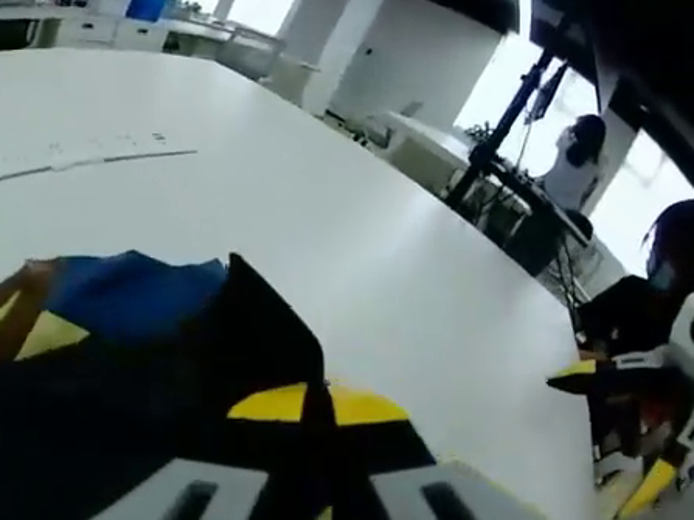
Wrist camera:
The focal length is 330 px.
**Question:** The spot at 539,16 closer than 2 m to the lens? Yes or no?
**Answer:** no

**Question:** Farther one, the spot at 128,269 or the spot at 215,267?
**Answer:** spot at 215,267

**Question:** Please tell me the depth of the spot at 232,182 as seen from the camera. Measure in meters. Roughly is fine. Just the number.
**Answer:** 0.31

